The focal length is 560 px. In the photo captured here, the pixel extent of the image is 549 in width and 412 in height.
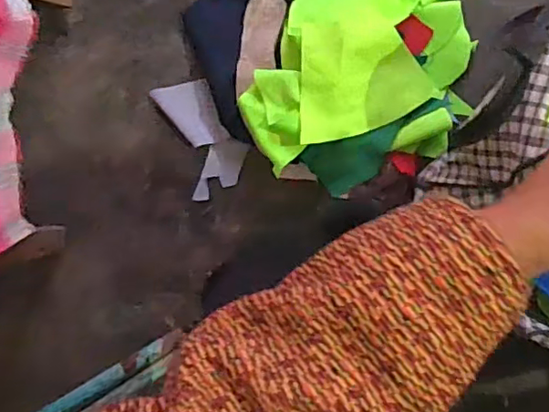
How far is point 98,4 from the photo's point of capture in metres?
0.837

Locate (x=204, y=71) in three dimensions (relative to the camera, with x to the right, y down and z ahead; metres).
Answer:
(-0.091, -0.187, 0.784)

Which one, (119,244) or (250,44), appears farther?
(119,244)

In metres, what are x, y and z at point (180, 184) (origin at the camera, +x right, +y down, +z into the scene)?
(-0.126, -0.033, 0.821)

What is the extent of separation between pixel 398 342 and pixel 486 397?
56.8 centimetres

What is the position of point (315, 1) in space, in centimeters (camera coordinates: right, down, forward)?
(5.2, -25.5, 67.7)

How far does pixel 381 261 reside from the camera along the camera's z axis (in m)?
0.256

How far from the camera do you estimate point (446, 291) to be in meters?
0.241

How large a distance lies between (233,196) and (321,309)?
0.556m

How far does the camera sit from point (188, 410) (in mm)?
256

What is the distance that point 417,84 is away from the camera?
0.678m

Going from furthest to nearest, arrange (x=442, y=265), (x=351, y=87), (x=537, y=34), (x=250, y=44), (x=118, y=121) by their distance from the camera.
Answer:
1. (x=118, y=121)
2. (x=250, y=44)
3. (x=351, y=87)
4. (x=537, y=34)
5. (x=442, y=265)

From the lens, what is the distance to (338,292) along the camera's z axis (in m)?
0.256

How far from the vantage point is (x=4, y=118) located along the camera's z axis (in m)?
0.714

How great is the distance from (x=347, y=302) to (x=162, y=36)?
2.185 feet

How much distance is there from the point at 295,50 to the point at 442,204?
0.446 meters

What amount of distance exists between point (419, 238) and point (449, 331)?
43 millimetres

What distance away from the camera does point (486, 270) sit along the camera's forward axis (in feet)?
0.772

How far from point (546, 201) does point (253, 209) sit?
60.2 centimetres

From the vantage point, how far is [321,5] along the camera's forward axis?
2.197ft

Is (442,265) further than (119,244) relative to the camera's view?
No

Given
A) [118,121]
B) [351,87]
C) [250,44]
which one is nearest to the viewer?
[351,87]
